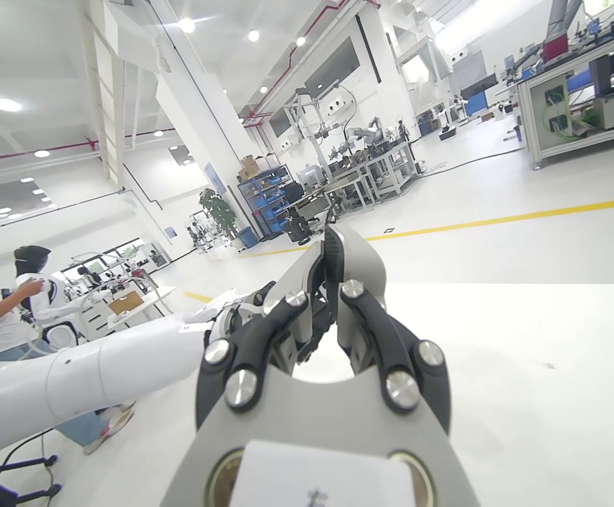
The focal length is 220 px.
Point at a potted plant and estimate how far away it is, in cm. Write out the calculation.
Location: (216, 208)
Edges: (203, 190), (235, 233)
Size in the image = sqrt((235 - 203)^2 + (233 - 190)^2) = 54 px
Physical size ≈ 117.6 cm
Depth = focal length * physical size / size in the image = 220 * 117.6 / 54 = 479.1 cm
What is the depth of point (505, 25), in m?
4.522
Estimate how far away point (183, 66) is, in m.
3.779
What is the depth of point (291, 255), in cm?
343.0
